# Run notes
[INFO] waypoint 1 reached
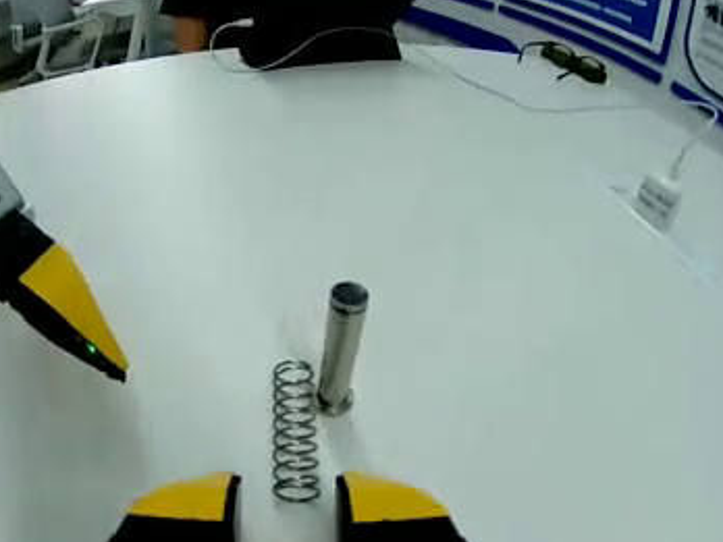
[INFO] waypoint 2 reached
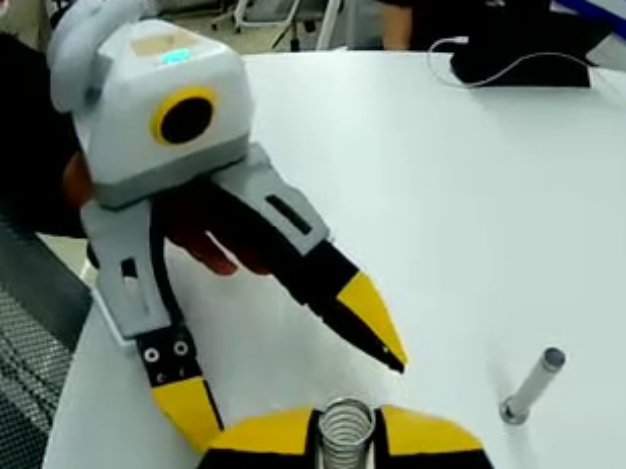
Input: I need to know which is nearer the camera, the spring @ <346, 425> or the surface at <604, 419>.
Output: the spring @ <346, 425>
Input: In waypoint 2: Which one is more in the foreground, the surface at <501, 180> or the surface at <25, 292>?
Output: the surface at <25, 292>
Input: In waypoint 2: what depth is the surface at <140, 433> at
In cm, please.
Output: 19.9 centimeters
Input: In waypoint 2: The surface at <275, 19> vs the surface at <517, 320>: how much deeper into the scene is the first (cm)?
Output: 165.5 centimeters
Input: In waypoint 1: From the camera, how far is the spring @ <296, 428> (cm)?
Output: 15.2 centimeters
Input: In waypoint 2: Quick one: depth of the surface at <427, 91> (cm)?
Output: 49.6 centimeters
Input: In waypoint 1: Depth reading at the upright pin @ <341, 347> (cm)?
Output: 13.5 centimeters
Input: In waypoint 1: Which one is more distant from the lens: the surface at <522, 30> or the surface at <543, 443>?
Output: the surface at <522, 30>
